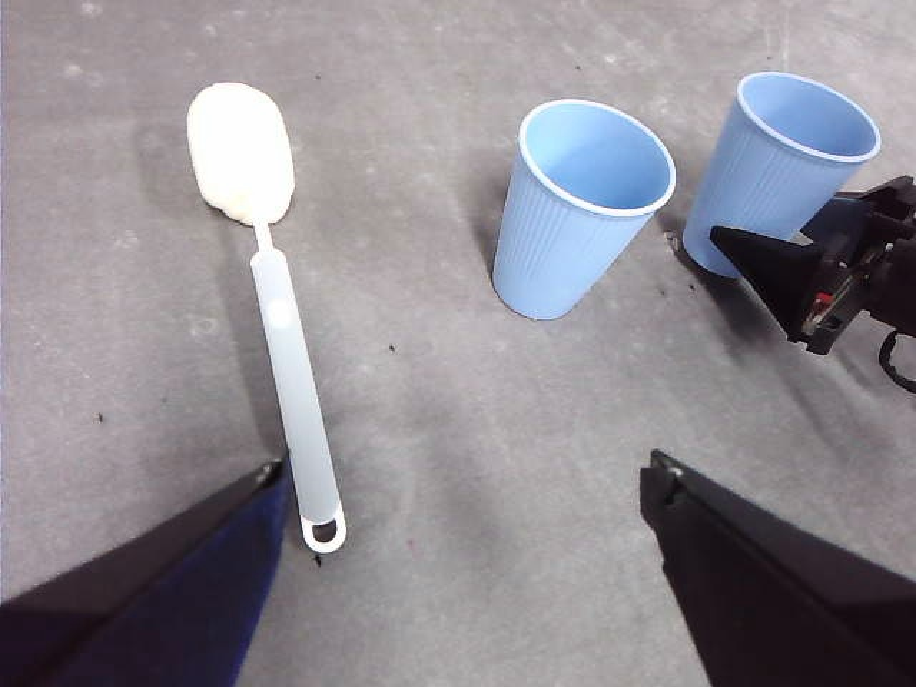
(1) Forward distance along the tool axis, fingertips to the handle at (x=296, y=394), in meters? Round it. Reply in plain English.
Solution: Along where the gripper points, the separation between its tips and the handle at (x=296, y=394) is 0.18m.
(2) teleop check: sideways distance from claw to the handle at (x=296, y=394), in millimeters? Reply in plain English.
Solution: The lateral offset of the handle at (x=296, y=394) from the gripper fingertips is 84mm left.
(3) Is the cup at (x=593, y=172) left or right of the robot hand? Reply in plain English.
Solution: To bring the tool in line with the cup at (x=593, y=172), nudge it right.
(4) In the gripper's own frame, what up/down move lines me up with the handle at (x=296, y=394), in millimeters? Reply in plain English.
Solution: For the arm to point straight at the handle at (x=296, y=394), its up/down shift in the gripper's frame is 63mm down.
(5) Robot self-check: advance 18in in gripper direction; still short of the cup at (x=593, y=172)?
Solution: Nope.
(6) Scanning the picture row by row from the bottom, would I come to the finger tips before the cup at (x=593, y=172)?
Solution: Yep.
